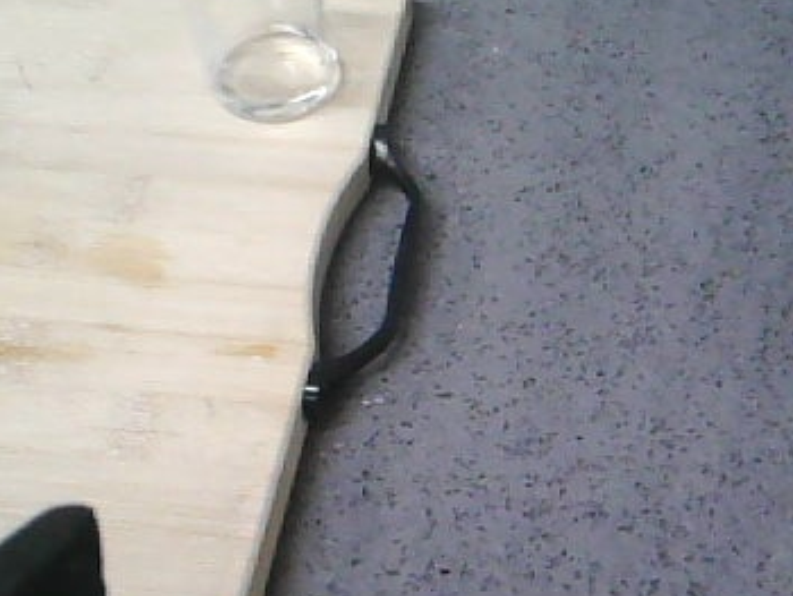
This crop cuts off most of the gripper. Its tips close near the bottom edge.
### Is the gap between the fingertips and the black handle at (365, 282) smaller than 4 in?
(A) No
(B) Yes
A

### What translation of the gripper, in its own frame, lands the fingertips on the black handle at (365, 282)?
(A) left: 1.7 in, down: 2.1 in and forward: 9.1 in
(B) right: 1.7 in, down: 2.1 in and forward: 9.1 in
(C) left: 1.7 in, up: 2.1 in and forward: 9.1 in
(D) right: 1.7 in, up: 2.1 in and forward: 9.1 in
A

